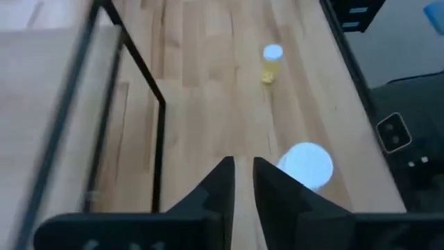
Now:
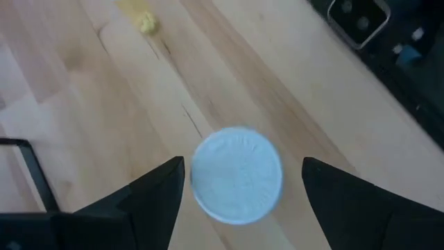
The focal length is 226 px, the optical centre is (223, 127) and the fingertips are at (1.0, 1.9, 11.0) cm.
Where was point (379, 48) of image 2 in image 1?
[400, 158]
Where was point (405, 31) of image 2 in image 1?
[417, 155]
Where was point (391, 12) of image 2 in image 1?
[412, 139]
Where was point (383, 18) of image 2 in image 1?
[408, 140]
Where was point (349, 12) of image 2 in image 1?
[390, 129]
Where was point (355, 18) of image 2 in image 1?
[392, 135]
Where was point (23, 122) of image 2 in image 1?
[168, 92]
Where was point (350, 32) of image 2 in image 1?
[385, 143]
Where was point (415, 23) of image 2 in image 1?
[424, 153]
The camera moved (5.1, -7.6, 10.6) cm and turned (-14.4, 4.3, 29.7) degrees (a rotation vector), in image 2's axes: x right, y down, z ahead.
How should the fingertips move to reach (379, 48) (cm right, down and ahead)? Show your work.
Match in image 1: (400, 158)
Lens distortion: small
With the camera's turn undone = (400, 158) rotated by (14.4, -4.3, -29.7) degrees = (360, 16)
Parallax in y = 16 − 48 = -32 px
Pixels from centre = 16 − 127 = -111 px
Depth = (focal length × move down − pixels from centre × move ahead) ÷ parallax = (226 × (-7.6) − (-111) × 10.6) ÷ (-32) = (-1717.6 − (-1176.6)) ÷ (-32) = -541 ÷ (-32) = 16.9 cm
Right of the camera ≈ 11.8 cm
Down from the camera ≈ -6.0 cm
Offset = (right, down, depth) − fingertips = (11.8, -6.0, 16.9) − (1.0, 1.9, 11.0) = (10.8, -7.9, 5.9) cm
If I closed now, would that point be between the fingertips? no
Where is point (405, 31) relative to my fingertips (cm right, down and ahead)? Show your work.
Match in image 1: (417, 155)
Lens distortion: small
With the camera's turn undone = (417, 155) rotated by (14.4, -4.3, -29.7) degrees = (374, 5)
Parallax in x = 374 − 405 = -31 px
Pixels from centre = 374 − 223 = 151 px
Depth = (focal length × move right − pixels from centre × move ahead) ÷ parallax = (226 × 5.1 − 151 × 10.6) ÷ (-31) = (1152.6 − 1600.6) ÷ (-31) = -448 ÷ (-31) = 14.5 cm
Right of the camera = (x − centre x) × depth ÷ focal length = (405 − 223) × 14.5 ÷ 226 = 11.7 cm
Down from the camera = (y − centre y) × depth ÷ focal length = (31 − 127) × 14.5 ÷ 226 = -6.2 cm
Offset = (right, down, depth) − fingertips = (11.7, -6.2, 14.5) − (1.0, 1.9, 11.0) = (10.7, -8.1, 3.5) cm
If I closed now, would that point be between the fingertips? no
